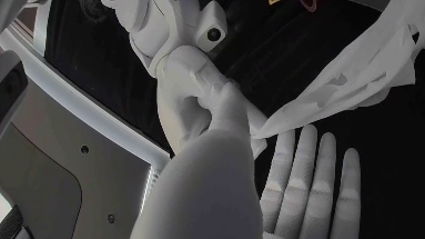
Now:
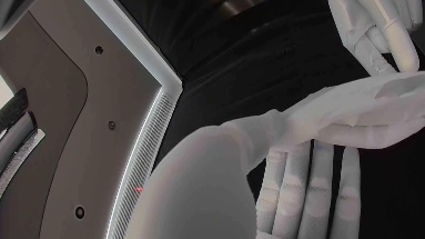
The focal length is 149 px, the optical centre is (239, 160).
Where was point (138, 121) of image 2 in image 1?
[136, 206]
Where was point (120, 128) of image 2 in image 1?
[119, 219]
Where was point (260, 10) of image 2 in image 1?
[221, 58]
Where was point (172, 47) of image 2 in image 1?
[152, 125]
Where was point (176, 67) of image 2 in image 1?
[161, 142]
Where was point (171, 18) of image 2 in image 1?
[144, 98]
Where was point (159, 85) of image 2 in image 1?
[148, 164]
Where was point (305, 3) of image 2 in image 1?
[259, 32]
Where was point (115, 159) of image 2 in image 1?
out of view
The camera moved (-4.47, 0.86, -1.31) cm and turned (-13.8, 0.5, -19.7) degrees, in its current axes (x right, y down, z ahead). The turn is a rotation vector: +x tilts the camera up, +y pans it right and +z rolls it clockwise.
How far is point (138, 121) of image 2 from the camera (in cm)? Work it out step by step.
Match in image 1: (136, 206)
Lens distortion: too large to triangulate
Depth ≈ 123.9 cm
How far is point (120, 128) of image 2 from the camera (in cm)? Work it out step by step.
Match in image 1: (119, 219)
Lens distortion: too large to triangulate
Depth ≈ 108.3 cm
